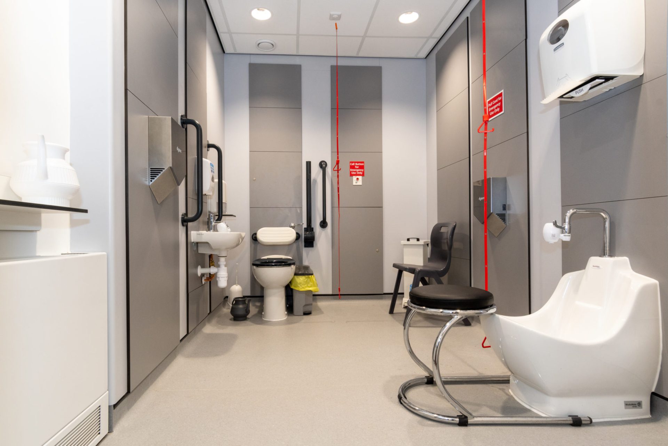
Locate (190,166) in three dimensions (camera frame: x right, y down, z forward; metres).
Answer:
(-1.03, -0.40, 2.73)

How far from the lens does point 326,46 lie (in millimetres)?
4043

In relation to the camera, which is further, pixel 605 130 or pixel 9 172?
pixel 605 130

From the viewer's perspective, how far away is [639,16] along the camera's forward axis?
162 centimetres

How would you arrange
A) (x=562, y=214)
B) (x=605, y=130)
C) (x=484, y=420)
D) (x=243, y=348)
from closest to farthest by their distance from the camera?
(x=484, y=420), (x=605, y=130), (x=562, y=214), (x=243, y=348)

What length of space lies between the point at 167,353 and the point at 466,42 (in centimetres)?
335

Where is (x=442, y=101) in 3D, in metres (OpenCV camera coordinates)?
(1.11, -1.24, 3.90)

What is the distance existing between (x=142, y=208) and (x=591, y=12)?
2163mm

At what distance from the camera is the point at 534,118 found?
7.87ft

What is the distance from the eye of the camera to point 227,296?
405 cm

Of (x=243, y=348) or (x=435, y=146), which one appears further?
(x=435, y=146)

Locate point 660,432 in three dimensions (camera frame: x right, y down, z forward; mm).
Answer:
(1230, 789, 1430)

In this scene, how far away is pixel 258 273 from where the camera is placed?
3.22m

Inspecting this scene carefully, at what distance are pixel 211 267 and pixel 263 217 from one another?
1.33 m

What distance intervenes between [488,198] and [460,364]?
123 cm

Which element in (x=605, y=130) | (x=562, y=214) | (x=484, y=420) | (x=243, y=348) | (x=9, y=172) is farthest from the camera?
(x=243, y=348)

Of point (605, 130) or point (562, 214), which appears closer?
point (605, 130)

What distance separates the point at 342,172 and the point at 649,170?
297 cm

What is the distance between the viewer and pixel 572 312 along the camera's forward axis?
69.2 inches

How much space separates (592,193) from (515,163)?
724 mm

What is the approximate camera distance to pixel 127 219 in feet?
5.40

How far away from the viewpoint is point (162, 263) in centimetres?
209

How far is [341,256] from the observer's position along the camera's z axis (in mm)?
4246
